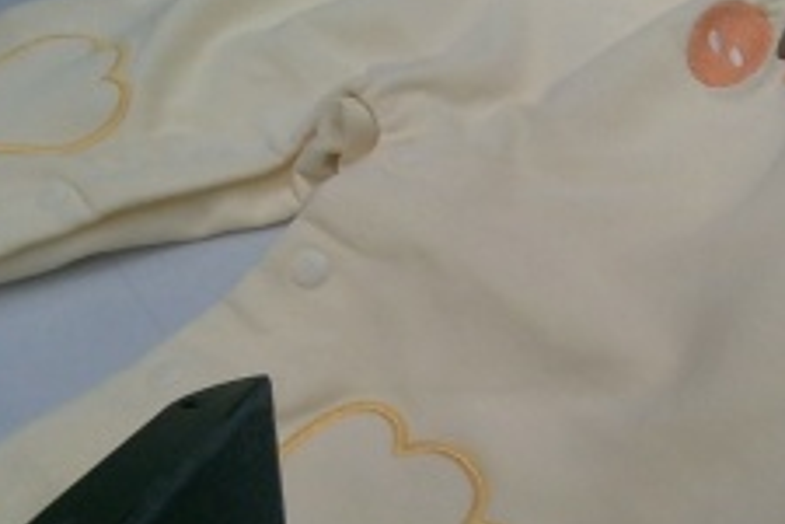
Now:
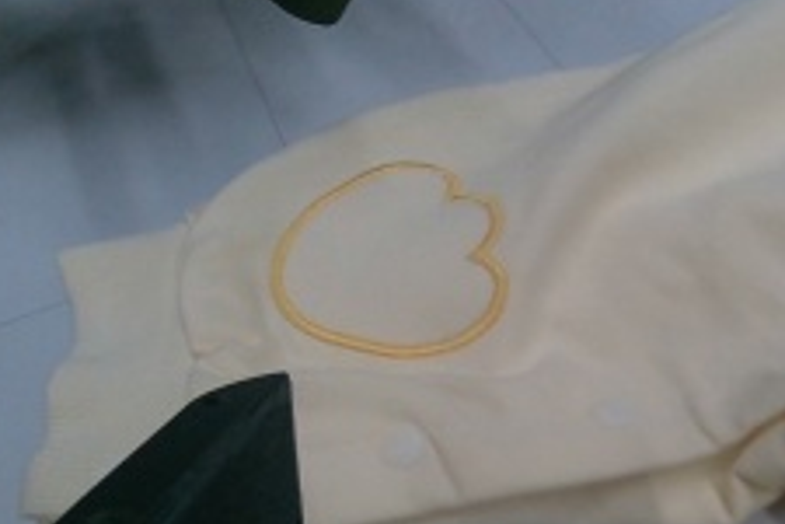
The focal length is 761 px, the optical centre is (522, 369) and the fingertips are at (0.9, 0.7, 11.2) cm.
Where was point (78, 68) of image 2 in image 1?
out of view
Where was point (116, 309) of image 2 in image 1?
out of view
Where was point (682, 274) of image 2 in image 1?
[265, 68]
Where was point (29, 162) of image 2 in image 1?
out of view
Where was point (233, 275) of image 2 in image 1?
out of view
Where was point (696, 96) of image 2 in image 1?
out of view
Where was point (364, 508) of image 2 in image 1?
[25, 233]
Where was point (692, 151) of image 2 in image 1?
out of view
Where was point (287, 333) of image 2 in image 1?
out of view
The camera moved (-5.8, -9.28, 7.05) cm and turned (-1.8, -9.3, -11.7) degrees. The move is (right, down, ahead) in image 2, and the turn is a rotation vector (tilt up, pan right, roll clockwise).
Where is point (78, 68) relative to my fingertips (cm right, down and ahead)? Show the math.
Same point in image 1: out of view, so can't triangulate
Estimated depth ≈ 26.7 cm
Right of the camera ≈ -15.7 cm
Down from the camera ≈ -10.7 cm
Offset = (right, down, depth) - fingertips = (-15.7, -10.7, 26.7) - (0.9, 0.7, 11.2) = (-16.6, -11.4, 15.5) cm
If I closed now, would that point be between the fingertips? no
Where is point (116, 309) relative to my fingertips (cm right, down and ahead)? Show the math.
Same point in image 1: out of view, so can't triangulate
Estimated depth ≈ 17.5 cm
Right of the camera = (x - centre x) × depth / focal length = (116 - 522) × 17.5 / 761 = -9.3 cm
Down from the camera = (y - centre y) × depth / focal length = (309 - 369) × 17.5 / 761 = -1.4 cm
Offset = (right, down, depth) - fingertips = (-9.3, -1.4, 17.5) - (0.9, 0.7, 11.2) = (-10.2, -2.1, 6.3) cm
If I closed now, would that point be between the fingertips? no
